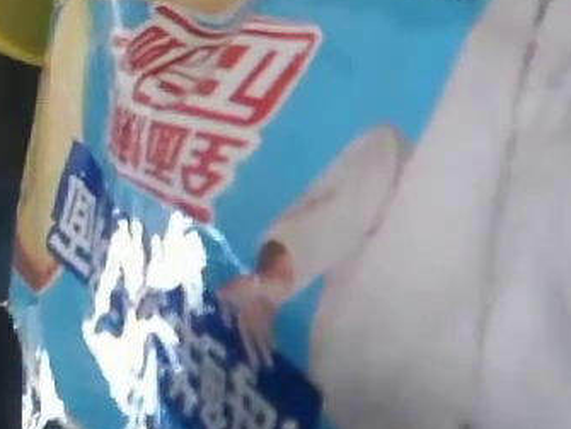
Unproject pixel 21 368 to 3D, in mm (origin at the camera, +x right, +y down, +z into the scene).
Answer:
(-38, 22, 125)

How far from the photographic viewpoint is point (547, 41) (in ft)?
0.23

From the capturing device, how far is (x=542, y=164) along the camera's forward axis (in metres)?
0.07

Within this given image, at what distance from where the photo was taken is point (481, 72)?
0.07 m

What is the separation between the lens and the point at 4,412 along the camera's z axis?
0.396ft

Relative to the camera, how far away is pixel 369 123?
0.258ft

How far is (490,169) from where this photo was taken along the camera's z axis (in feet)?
0.23

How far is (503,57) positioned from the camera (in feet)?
0.23

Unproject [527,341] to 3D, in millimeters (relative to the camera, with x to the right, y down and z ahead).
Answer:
(19, 10, 67)

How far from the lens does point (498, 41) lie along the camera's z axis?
0.237 feet

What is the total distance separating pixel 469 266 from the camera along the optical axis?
0.231ft
